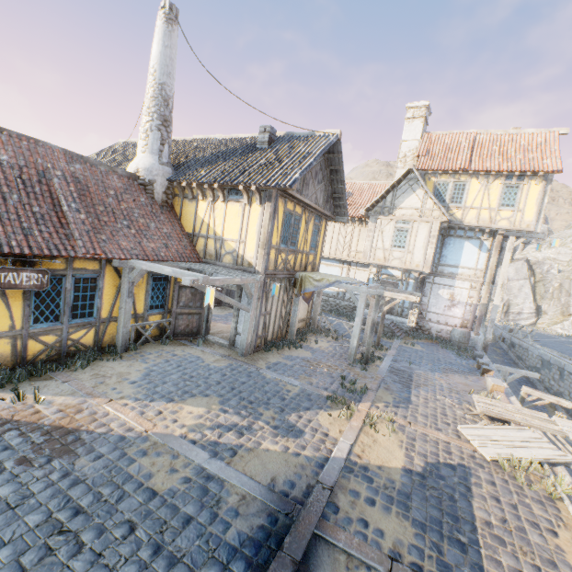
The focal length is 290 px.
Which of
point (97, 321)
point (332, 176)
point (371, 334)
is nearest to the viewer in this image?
point (97, 321)

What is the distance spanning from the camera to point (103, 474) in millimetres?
4599

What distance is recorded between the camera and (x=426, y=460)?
20.5 feet

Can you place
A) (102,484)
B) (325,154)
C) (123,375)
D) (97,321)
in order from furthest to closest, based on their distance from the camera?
1. (325,154)
2. (97,321)
3. (123,375)
4. (102,484)

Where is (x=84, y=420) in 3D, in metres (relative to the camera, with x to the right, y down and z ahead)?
(-3.96, 2.64, 5.77)

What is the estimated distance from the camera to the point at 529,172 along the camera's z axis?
15.2 m

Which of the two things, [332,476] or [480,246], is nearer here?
[332,476]

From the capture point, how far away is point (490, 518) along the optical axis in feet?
16.3

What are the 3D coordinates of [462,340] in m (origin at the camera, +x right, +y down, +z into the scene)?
(9.83, 3.04, 16.47)

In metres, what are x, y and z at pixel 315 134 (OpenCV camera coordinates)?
(1.23, -6.24, 12.10)

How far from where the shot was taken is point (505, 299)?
4540cm

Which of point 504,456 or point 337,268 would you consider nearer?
point 504,456

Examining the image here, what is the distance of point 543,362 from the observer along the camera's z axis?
1940 centimetres

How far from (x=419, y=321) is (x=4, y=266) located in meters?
19.0

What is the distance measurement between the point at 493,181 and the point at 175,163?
1656 centimetres

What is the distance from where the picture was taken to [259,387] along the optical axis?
8297 millimetres

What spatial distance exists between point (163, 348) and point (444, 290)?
16064 millimetres

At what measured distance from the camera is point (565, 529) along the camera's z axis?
197 inches

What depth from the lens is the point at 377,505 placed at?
4.87 m

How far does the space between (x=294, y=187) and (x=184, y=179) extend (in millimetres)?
4468

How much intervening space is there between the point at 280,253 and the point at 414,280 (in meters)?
10.5

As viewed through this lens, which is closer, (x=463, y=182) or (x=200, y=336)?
(x=200, y=336)

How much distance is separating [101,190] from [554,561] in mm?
13036
